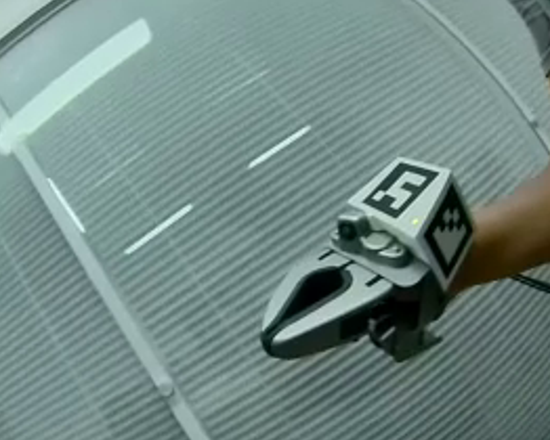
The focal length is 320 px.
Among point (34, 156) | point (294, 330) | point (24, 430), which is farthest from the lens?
point (34, 156)

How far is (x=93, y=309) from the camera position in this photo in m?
0.600

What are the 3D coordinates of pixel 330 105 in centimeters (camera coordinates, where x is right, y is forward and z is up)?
(14.3, 84.1, 27.8)

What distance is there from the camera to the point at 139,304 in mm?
623

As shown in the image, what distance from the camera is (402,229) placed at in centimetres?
24.8

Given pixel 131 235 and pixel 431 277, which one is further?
pixel 131 235

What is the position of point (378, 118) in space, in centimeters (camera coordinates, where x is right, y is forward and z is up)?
(26.1, 85.2, 25.1)

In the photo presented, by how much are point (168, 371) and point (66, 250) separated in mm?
380

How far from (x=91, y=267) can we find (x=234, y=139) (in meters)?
0.448

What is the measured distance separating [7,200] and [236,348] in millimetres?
706

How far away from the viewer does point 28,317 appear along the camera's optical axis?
1.862ft

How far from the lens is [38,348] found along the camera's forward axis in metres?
0.549

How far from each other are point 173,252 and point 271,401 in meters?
0.382

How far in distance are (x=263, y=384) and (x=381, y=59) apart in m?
0.880

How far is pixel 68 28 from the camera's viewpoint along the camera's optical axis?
2.771 feet

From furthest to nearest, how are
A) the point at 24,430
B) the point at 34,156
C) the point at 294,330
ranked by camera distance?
the point at 34,156 > the point at 24,430 > the point at 294,330

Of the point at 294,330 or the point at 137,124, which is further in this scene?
the point at 137,124

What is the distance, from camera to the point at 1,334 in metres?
0.540

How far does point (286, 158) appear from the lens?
30.66 inches

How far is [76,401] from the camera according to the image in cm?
52.7

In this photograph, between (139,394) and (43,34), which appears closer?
(139,394)

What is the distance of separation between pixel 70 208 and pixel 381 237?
2.255ft

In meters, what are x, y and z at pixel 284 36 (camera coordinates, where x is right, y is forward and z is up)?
(0.054, 0.896, 0.498)
